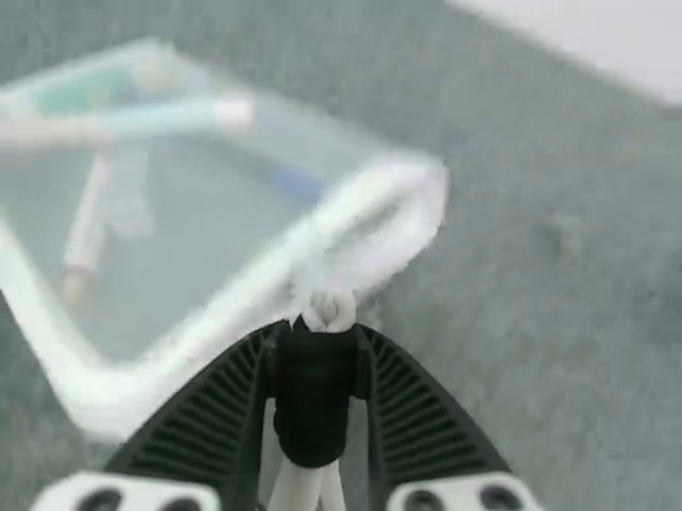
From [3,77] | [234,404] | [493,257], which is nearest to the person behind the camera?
[234,404]

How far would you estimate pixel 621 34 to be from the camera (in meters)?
0.455

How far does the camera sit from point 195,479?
0.260ft

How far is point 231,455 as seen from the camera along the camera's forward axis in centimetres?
8.5

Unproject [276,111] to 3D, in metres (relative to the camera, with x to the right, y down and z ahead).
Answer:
(-0.053, -0.102, 0.339)

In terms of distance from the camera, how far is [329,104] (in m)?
0.360

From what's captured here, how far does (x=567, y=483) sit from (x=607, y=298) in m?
0.148

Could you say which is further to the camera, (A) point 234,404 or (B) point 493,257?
(B) point 493,257

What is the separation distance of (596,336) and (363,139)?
0.222m

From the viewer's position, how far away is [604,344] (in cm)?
34.8

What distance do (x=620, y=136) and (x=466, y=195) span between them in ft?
0.732

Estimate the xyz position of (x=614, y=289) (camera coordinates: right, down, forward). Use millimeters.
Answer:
(206, 26, 377)

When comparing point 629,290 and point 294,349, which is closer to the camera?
point 294,349

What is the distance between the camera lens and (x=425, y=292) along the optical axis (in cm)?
31.5

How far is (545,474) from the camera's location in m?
0.287

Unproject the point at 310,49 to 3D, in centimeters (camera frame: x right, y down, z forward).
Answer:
(-3.2, -16.1, 37.5)

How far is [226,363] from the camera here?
106mm

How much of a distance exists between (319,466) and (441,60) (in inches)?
15.33

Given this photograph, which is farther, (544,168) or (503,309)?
(544,168)

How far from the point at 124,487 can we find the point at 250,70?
1.061ft

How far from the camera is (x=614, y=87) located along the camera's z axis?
1.684 feet

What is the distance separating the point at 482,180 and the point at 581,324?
130mm

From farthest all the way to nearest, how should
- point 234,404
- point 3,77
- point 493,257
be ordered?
point 493,257
point 3,77
point 234,404
